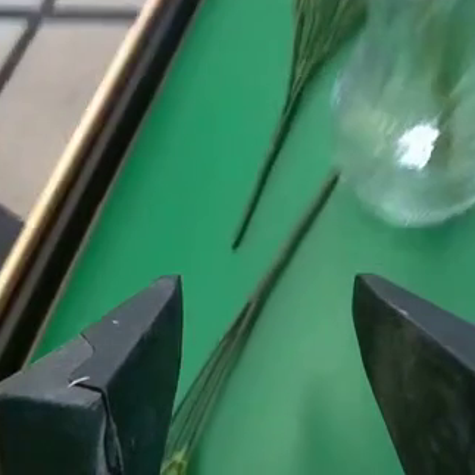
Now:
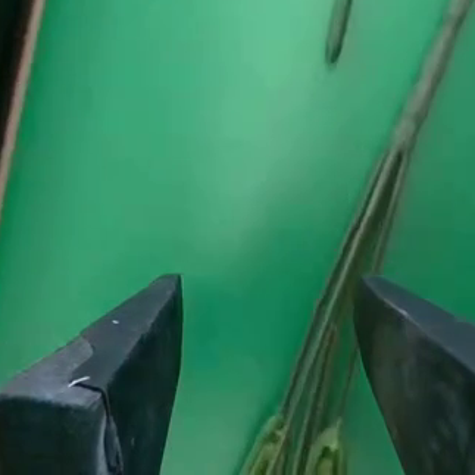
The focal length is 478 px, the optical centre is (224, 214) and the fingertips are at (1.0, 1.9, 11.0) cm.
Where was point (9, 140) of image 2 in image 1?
[69, 272]
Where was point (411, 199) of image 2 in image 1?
[264, 325]
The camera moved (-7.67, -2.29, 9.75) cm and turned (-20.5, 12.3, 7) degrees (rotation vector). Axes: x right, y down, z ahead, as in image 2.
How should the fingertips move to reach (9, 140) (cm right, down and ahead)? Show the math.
In image 1: (69, 272)
Lens distortion: small
With the camera's turn undone = (69, 272) rotated by (20.5, -12.3, -7) degrees = (-61, 123)
Shift in x = -61 - 9 = -70 px
Pixels from centre = -61 - 224 = -285 px
Depth = (focal length * move right - pixels from centre * move ahead) / shift = (478 * (-7.67) - (-285) * 9.75) / (-70) = (-3666.26 - (-2778.75)) / (-70) = -887.51 / (-70) = 12.7 cm
Right of the camera = (x - centre x) * depth / focal length = (9 - 224) * 12.7 / 478 = -5.7 cm
Down from the camera = (y - centre y) * depth / focal length = (140 - 214) * 12.7 / 478 = -2.0 cm
From the fingertips = (right, down, depth) - fingertips = (-5.7, -2.0, 12.7) - (1.0, 1.9, 11.0) = (-6.7, -3.9, 1.7) cm
Between the fingers? no
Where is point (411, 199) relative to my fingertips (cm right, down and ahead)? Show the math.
In image 1: (264, 325)
Lens distortion: small
With the camera's turn undone = (264, 325) rotated by (20.5, -12.3, -7) degrees = (163, 152)
Shift in x = 163 - 411 = -248 px
Pixels from centre = 163 - 224 = -61 px
Depth = (focal length * move right - pixels from centre * move ahead) / shift = (478 * (-7.67) - (-61) * 9.75) / (-248) = (-3666.26 - (-594.75)) / (-248) = -3071.51 / (-248) = 12.4 cm
Right of the camera = (x - centre x) * depth / focal length = (411 - 224) * 12.4 / 478 = 4.9 cm
Down from the camera = (y - centre y) * depth / focal length = (199 - 214) * 12.4 / 478 = -0.4 cm
From the fingertips = (right, down, depth) - fingertips = (4.9, -0.4, 12.4) - (1.0, 1.9, 11.0) = (3.9, -2.3, 1.4) cm
Between the fingers? no
